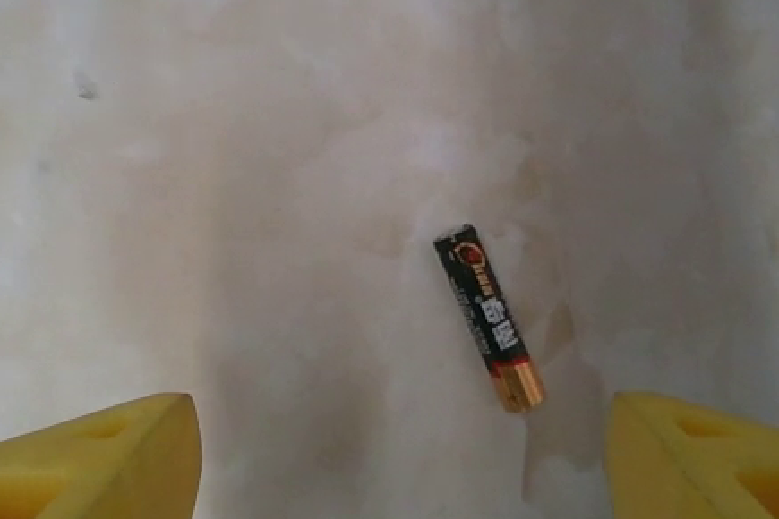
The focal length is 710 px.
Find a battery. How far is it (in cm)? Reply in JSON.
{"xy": [461, 253], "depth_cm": 15.6}
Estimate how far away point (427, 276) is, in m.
0.163
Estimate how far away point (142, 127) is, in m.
0.148
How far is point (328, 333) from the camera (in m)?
0.155
